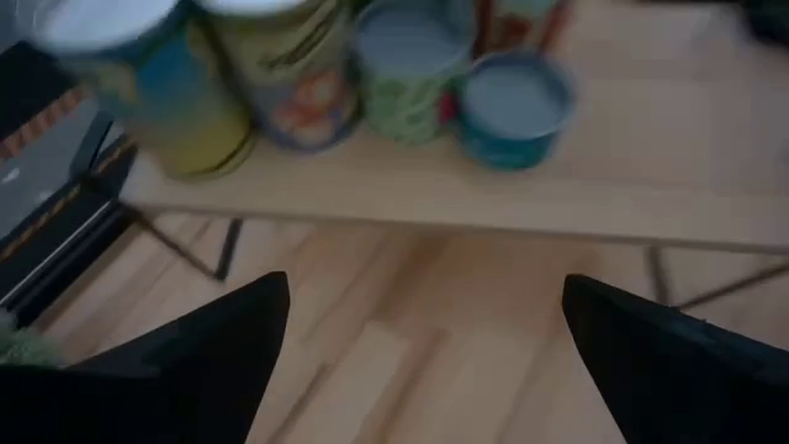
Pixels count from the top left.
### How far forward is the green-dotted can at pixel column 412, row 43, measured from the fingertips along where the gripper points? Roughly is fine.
Looks like 14 cm.

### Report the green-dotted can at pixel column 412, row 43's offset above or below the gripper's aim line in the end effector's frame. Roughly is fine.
The gripper should go 7 cm up.

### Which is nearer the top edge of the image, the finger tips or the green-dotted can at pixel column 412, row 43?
The green-dotted can at pixel column 412, row 43 is closer to the top edge than the finger tips.

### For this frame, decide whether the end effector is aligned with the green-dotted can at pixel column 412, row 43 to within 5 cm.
no

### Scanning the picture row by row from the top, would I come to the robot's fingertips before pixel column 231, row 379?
Yes.

